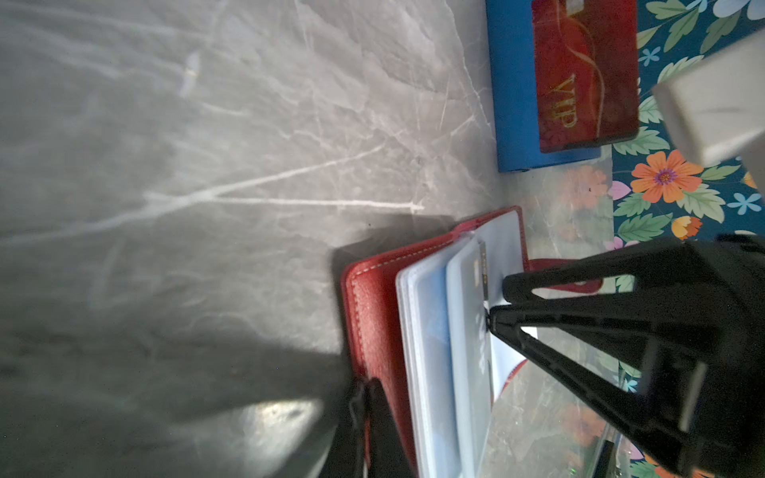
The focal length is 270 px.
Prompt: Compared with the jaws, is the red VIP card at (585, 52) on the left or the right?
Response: Right.

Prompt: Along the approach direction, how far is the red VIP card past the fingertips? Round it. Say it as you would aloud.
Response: Twelve centimetres.

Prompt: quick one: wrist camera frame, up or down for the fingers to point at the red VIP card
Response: Up.

